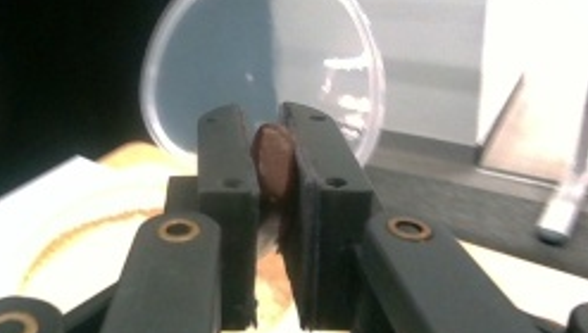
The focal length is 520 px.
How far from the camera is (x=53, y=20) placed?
1279 millimetres

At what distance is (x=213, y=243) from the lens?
69 millimetres

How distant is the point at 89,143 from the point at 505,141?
4.658ft

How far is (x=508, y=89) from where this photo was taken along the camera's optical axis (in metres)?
2.012

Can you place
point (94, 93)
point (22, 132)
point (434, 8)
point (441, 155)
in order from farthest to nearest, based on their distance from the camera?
point (441, 155) > point (434, 8) > point (94, 93) > point (22, 132)

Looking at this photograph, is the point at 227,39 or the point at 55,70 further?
the point at 55,70

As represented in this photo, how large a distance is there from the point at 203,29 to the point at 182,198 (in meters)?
0.242

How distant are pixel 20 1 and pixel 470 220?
1383mm

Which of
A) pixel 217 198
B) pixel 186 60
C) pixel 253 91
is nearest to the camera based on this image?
pixel 217 198

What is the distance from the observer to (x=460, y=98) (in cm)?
177.6

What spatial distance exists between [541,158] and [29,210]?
1688 millimetres

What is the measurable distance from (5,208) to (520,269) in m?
0.535

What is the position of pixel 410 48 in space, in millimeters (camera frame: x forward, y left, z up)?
(1751, -378, 392)

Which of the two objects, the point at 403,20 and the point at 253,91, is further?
the point at 403,20

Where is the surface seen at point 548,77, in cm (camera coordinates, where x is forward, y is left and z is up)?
(214.7, -97.7, 35.4)

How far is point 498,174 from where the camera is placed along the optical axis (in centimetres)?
181.2

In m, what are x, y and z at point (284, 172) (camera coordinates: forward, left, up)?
(0.095, 0.002, -0.001)

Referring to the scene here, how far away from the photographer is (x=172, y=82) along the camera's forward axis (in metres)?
0.326

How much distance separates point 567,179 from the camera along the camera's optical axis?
5.564 feet

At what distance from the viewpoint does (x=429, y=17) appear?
1.675 meters

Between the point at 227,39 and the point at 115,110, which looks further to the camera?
the point at 115,110

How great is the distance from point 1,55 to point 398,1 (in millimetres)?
1202

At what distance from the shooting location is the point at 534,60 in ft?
6.986
